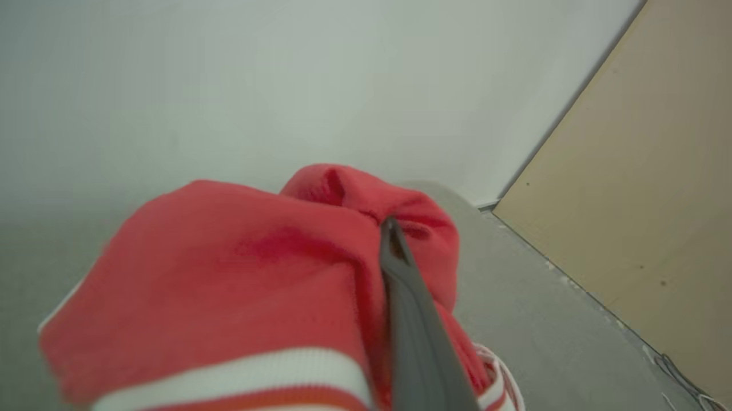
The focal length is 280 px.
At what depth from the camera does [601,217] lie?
0.996 m

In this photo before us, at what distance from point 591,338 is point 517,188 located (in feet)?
3.146

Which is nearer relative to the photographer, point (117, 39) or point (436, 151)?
point (117, 39)

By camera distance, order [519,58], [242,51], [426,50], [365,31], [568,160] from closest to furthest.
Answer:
1. [242,51]
2. [365,31]
3. [426,50]
4. [519,58]
5. [568,160]

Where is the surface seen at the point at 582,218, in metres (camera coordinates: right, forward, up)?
(0.835, 1.043, -0.004)

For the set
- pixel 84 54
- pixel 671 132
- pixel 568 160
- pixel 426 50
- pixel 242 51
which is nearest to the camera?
pixel 84 54

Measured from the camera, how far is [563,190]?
1.085m

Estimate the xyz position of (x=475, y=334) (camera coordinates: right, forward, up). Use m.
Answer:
(0.111, 0.278, -0.119)

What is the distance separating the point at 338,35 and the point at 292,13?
72mm

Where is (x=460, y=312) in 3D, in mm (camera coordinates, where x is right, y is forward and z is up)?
(100, 294, -101)

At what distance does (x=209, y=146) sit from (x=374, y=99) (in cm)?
28.6

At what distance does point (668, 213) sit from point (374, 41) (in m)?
1.080

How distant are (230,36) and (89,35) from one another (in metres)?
0.135

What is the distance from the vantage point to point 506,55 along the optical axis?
616mm

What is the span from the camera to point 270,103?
397 mm

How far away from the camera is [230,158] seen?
41.8cm

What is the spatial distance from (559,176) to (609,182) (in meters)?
0.165

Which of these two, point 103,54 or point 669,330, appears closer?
point 103,54

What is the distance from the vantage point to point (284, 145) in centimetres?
45.6

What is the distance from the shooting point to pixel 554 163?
42.90 inches

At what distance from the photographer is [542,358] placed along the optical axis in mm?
293

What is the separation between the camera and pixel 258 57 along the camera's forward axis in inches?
13.74
